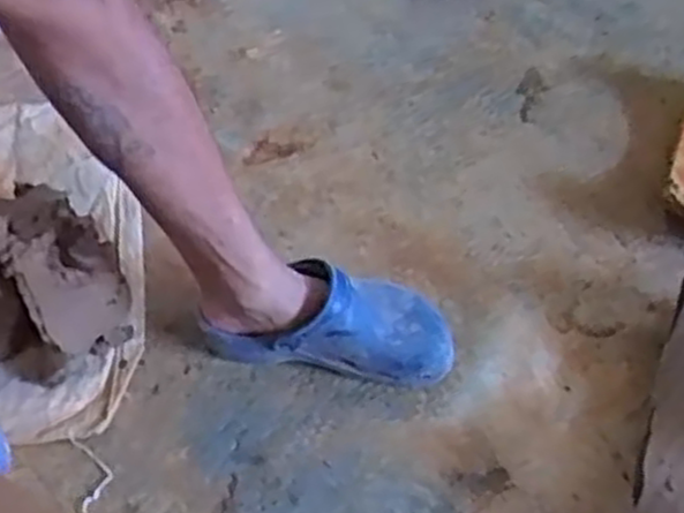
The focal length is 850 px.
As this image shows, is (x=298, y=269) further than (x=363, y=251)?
No

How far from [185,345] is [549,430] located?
384 millimetres

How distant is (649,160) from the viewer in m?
0.985

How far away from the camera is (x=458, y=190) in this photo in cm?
97.5

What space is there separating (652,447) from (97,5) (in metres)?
0.573

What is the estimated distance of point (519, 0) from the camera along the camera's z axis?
118.6cm

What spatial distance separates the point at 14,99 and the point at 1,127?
48mm

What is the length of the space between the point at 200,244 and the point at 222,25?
0.485 meters

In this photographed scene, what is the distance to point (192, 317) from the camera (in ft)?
3.053

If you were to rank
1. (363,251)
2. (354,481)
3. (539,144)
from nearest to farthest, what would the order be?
(354,481) → (363,251) → (539,144)

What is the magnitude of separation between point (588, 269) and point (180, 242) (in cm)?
43.7

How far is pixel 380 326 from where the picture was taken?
83.7 centimetres

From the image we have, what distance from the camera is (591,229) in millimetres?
947

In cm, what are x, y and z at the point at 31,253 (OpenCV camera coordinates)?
(-29.5, -0.2, 85.1)

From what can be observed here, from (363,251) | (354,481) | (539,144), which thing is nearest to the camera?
(354,481)

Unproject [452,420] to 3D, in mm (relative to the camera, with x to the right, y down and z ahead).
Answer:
(111, 165, 844)

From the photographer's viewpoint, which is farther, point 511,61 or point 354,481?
point 511,61

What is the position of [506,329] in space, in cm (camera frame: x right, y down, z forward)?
(17.6, 7.7, 89.4)

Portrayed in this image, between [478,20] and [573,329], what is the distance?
1.551 feet

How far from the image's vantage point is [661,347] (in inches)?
33.14

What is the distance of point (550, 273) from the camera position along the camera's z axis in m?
0.935

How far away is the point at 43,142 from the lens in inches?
41.53

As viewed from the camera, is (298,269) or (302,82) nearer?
(298,269)
